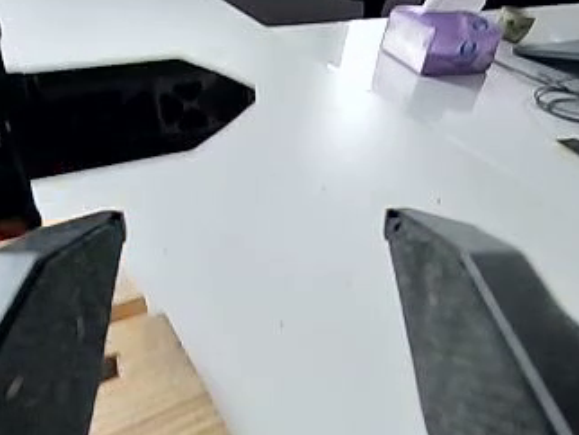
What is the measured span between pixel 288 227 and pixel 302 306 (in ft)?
0.26

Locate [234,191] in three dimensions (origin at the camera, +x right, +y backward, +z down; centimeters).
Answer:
(-4.4, -42.9, -2.1)

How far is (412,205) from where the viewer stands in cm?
45.2

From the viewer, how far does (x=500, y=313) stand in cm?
6.8

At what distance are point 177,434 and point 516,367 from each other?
0.20 m

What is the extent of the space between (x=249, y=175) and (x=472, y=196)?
7.64 inches

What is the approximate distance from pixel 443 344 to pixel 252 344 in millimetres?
238

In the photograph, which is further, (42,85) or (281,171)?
(281,171)

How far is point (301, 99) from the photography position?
59.0cm

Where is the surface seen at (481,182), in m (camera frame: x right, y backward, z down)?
(0.173, -0.501, -0.032)

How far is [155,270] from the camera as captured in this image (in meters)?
0.34

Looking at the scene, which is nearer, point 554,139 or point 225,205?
point 225,205

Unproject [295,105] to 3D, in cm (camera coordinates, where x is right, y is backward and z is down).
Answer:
(0.6, -57.5, -12.0)

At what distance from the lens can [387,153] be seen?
520 millimetres

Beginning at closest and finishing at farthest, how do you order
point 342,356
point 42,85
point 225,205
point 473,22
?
point 42,85 < point 342,356 < point 225,205 < point 473,22

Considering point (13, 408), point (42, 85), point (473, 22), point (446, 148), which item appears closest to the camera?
point (13, 408)

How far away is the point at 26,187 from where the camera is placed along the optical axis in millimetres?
145

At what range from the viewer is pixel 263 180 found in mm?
448

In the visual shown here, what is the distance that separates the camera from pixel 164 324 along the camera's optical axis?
0.922 feet

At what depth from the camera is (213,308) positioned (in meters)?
0.33

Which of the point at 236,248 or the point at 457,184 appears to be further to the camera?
the point at 457,184

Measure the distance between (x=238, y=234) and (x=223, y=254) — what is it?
0.078 feet

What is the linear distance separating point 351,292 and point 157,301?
0.12 m
